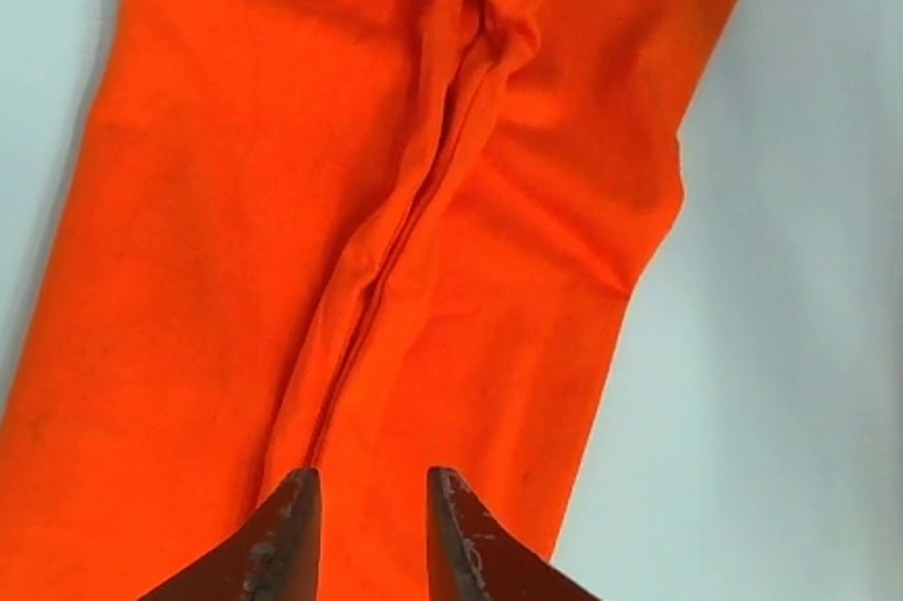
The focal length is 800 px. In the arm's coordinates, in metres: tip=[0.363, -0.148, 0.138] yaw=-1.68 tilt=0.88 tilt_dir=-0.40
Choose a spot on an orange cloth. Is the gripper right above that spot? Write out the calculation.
Orange cloth: pixel (375, 198)
Going straight down, the gripper lands at: (244, 425)
Offset right in the picture ≈ 0.043 m
Offset up in the picture ≈ 0.074 m
Picture right, in the arm's axes = (cos(yaw), sin(yaw)) = (cos(-1.68), sin(-1.68)) = (-0.109, -0.994)
Picture up, in the arm's axes = (-sin(yaw), cos(yaw)) = (0.994, -0.109)
Move = offset right · picture right + offset up · picture up = 0.043 · (-0.109, -0.994) + 0.074 · (0.994, -0.109) = (0.069, -0.051) m
Goal = tip + move = (0.363, -0.148) + (0.069, -0.051) = (0.432, -0.199) m
Length of the move = √(0.069² + (-0.051)²) = 0.086 m
Lined up (within 0.02 m)? 0.086 ≥ 0.02, so no
